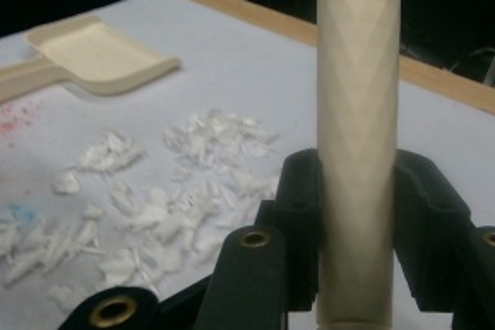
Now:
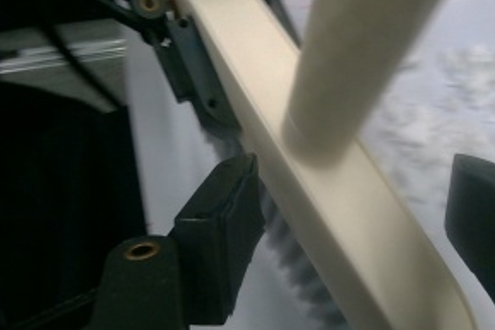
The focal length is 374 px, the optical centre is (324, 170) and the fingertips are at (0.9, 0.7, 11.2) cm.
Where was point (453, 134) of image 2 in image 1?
[190, 198]
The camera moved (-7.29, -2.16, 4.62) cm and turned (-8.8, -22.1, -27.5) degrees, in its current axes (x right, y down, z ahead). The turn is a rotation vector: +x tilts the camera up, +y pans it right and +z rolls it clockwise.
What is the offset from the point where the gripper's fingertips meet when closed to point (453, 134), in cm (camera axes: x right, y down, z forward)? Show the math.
Match in image 1: (190, 198)
Lens distortion: small
With the camera's turn undone = (190, 198) rotated by (8.8, 22.1, 27.5) degrees = (350, 113)
Parallax in x = 350 − 453 = -103 px
Pixels from centre = 350 − 324 = 26 px
Depth = (focal length × move right − pixels from centre × move ahead) ÷ parallax = (374 × (-7.29) − 26 × 4.62) ÷ (-103) = (-2726.46 − 120.12) ÷ (-103) = -2846.58 ÷ (-103) = 27.6 cm
Right of the camera = (x − centre x) × depth ÷ focal length = (453 − 324) × 27.6 ÷ 374 = 9.5 cm
Down from the camera = (y − centre y) × depth ÷ focal length = (134 − 170) × 27.6 ÷ 374 = -2.7 cm
Offset = (right, down, depth) − fingertips = (9.5, -2.7, 27.6) − (0.9, 0.7, 11.2) = (8.6, -3.4, 16.4) cm
Would the fingertips close on that exact spot? no
